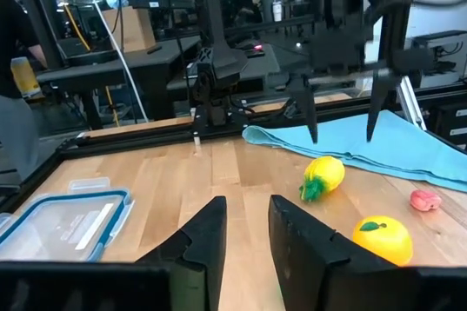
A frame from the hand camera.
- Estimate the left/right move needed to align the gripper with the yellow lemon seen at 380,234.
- 0.134 m right
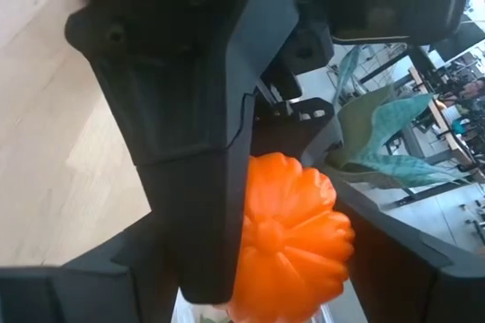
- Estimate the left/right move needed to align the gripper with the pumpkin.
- 0.010 m right
